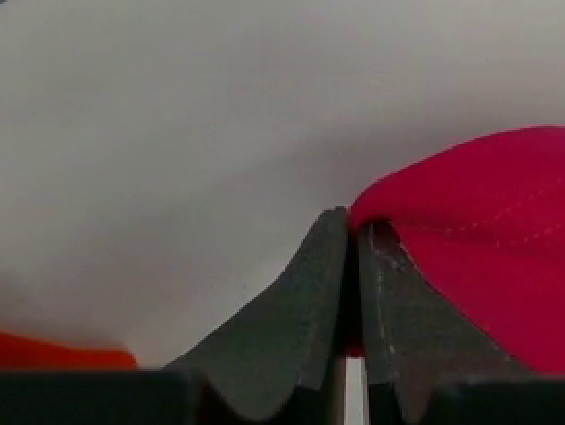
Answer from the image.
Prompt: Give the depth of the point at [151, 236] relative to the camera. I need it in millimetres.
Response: 243 mm

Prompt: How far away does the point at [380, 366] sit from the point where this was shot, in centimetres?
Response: 8.1 cm

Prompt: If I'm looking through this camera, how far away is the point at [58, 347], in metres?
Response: 0.236 m

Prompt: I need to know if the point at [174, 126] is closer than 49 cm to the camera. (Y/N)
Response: Y

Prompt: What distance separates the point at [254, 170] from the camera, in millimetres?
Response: 235 mm

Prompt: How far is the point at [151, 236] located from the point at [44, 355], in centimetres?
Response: 4.3 cm

